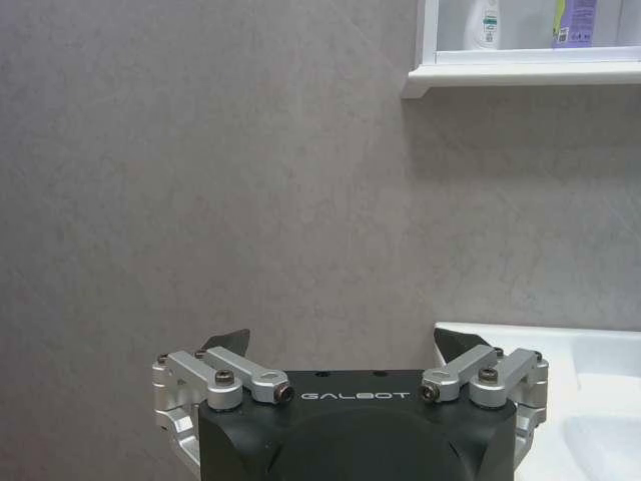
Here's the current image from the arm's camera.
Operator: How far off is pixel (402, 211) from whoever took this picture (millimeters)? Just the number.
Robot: 646
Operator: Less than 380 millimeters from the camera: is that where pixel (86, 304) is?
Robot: no
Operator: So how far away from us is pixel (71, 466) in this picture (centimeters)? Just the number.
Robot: 81.9
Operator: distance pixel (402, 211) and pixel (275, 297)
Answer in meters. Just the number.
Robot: 0.264
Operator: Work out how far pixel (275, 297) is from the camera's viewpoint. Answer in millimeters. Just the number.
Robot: 702
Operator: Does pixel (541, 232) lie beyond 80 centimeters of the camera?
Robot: no
